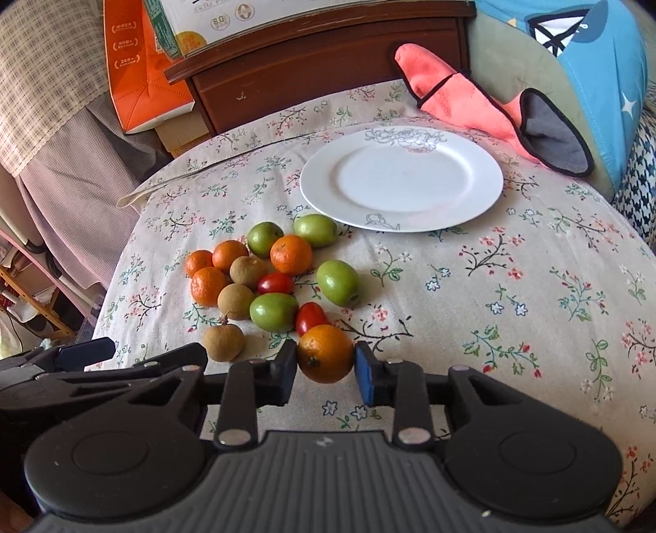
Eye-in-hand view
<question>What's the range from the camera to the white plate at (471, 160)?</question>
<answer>28.1 centimeters from the camera.</answer>
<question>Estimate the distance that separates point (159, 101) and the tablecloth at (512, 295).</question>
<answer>Just about 61.5 centimeters.</answer>
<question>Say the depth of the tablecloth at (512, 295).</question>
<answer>18.4 centimeters from the camera.</answer>
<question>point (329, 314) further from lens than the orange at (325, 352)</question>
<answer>Yes.</answer>
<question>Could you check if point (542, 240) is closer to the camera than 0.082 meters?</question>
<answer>No.</answer>
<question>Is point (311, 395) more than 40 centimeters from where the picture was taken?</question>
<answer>No.</answer>
